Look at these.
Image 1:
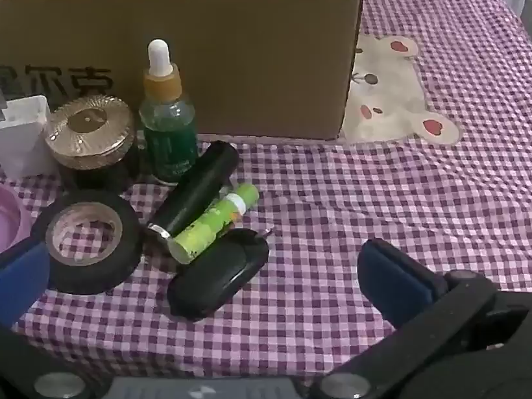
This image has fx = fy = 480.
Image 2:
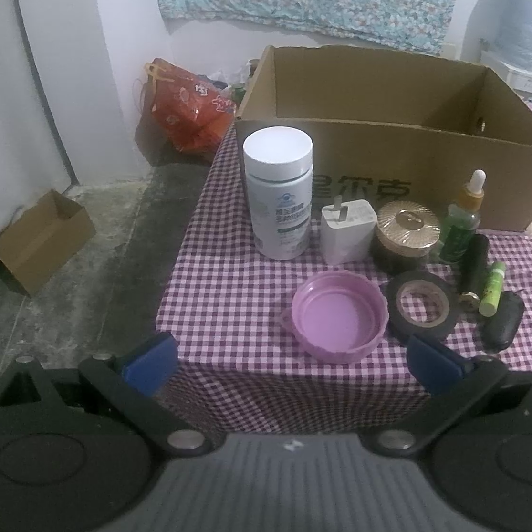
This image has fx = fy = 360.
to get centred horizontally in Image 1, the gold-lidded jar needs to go right.
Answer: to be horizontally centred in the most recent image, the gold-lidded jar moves left.
